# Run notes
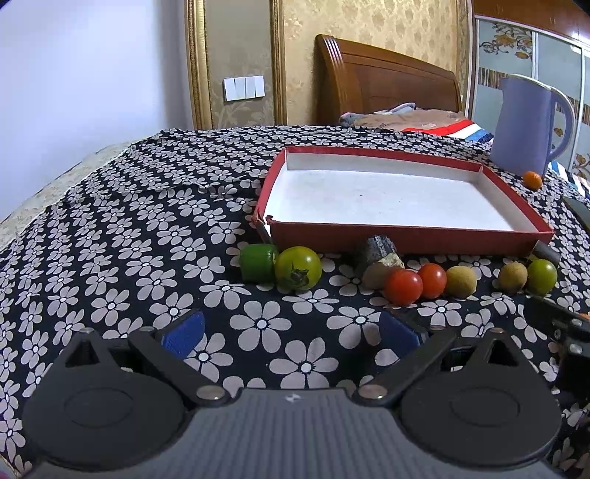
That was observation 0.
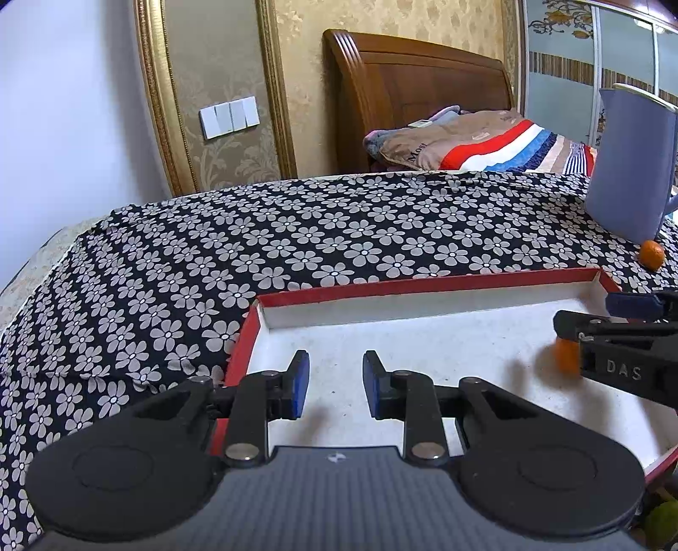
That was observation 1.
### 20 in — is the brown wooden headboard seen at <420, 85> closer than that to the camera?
no

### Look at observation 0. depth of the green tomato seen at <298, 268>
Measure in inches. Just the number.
7.5

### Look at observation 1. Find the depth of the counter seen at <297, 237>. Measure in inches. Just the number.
14.6

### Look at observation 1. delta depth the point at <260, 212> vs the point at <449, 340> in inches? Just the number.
7.9

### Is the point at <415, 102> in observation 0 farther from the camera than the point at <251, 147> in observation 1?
yes

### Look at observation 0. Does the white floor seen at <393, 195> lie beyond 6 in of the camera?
yes

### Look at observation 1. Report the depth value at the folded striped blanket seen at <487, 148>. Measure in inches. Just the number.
39.1

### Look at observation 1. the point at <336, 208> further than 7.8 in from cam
yes

